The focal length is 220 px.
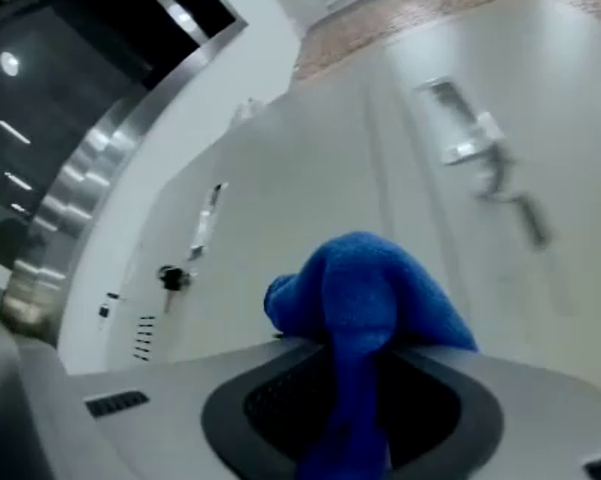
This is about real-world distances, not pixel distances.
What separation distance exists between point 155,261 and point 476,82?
0.472 m

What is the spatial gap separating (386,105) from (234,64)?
49.00 inches

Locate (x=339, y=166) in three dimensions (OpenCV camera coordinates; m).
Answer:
(0.031, -0.061, 0.178)

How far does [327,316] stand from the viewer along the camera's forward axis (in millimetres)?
94

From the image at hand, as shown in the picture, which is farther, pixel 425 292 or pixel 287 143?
pixel 287 143

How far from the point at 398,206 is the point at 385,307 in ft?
0.235

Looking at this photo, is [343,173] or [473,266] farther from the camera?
[343,173]

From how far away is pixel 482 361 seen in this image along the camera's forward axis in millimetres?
57

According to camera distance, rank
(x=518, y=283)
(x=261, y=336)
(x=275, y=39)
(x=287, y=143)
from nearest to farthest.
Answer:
(x=518, y=283), (x=261, y=336), (x=287, y=143), (x=275, y=39)

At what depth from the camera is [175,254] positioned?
12.31 inches

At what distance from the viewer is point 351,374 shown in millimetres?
88

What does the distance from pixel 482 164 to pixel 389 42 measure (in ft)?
0.823

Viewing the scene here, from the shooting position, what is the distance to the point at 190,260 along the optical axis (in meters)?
0.275

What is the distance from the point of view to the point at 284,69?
1534 mm

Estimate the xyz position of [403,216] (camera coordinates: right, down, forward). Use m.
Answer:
(0.062, -0.014, 0.126)

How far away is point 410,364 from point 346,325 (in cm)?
3.0

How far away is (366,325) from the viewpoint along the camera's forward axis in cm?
8.7

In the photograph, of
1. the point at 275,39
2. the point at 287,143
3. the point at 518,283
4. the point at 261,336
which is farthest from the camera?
the point at 275,39

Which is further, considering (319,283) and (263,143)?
(263,143)

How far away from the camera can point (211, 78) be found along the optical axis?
2.827 feet

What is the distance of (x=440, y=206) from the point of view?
11.3 centimetres

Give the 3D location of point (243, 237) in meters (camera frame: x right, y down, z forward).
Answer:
(-0.054, -0.002, 0.220)

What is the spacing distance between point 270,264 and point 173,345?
0.159m
